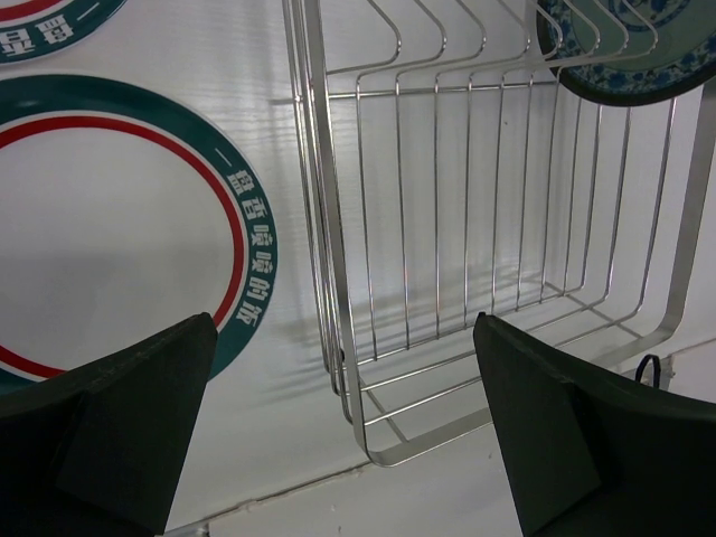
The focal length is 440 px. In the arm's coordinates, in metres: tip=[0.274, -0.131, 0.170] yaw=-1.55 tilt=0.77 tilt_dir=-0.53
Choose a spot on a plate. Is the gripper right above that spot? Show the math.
Plate: pixel (138, 226)
Going straight down, the gripper lands at: (241, 248)
Gap right in the picture ~ -0.059 m
Gap up in the picture ~ 0.017 m
Picture right, in the arm's axes = (cos(yaw), sin(yaw)) = (cos(-1.55), sin(-1.55)) = (0.021, -1.000)
Picture up, in the arm's axes = (-sin(yaw), cos(yaw)) = (1.000, 0.021)
Move = gap right * picture right + gap up * picture up = -0.059 * (0.021, -1.000) + 0.017 * (1.000, 0.021) = (0.016, 0.059) m
Goal = tip + move = (0.274, -0.131) + (0.016, 0.059) = (0.290, -0.072) m
Length of the move = sqrt(0.016**2 + 0.059**2) = 0.061 m
Lined up (within 0.02 m)? 0.061 >= 0.02, so no
